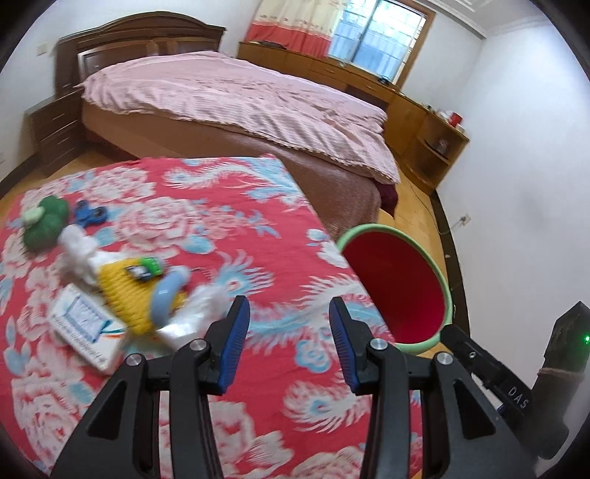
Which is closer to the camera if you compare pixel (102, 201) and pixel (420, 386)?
pixel (420, 386)
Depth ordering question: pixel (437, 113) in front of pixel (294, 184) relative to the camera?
No
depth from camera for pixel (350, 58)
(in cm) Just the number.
239.8
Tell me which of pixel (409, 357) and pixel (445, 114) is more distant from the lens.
pixel (445, 114)
